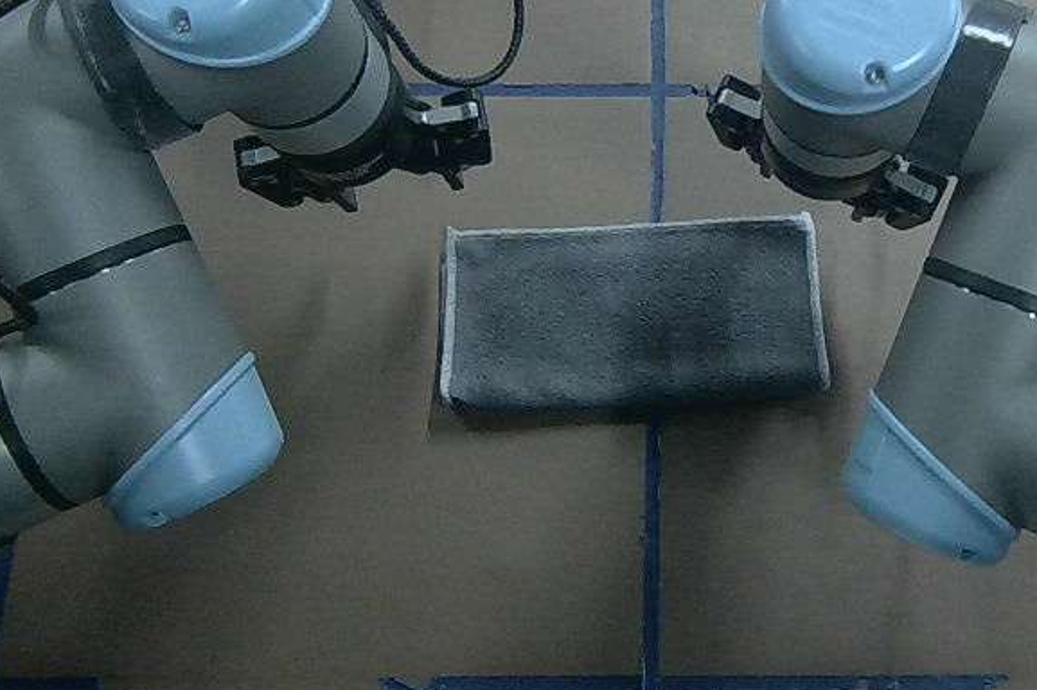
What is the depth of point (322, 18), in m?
0.516
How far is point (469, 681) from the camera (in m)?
0.757
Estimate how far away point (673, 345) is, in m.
0.819
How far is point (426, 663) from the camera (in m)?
0.760
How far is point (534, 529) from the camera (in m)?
0.788
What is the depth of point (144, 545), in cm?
78.4
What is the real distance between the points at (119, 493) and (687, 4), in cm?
55.1
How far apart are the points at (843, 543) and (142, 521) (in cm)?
43.0
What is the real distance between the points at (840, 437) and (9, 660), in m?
0.526
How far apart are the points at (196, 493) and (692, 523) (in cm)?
35.6
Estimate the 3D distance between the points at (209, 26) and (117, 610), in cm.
45.6
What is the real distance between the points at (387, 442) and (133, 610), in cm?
17.8
